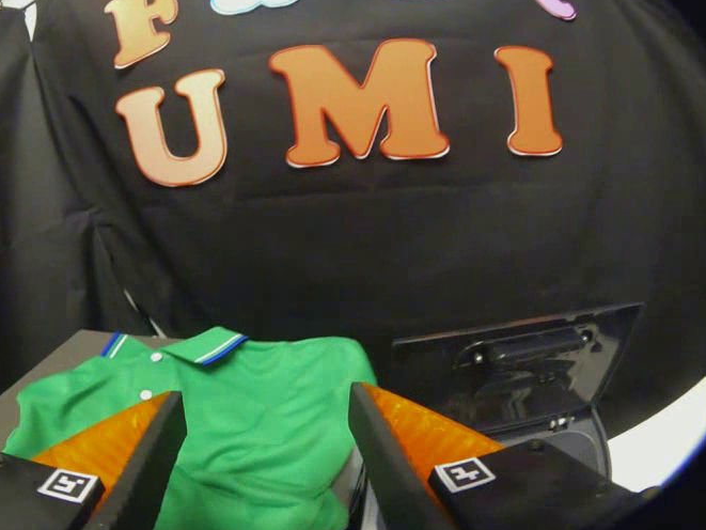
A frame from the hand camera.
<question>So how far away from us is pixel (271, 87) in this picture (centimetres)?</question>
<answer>about 66.0 cm</answer>
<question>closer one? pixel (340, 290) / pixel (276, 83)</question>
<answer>pixel (276, 83)</answer>
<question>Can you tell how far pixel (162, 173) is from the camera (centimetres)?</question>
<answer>about 73.7 cm</answer>
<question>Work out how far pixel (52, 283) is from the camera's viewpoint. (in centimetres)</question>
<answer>about 63.4 cm</answer>
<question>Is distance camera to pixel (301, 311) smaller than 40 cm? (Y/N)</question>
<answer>N</answer>
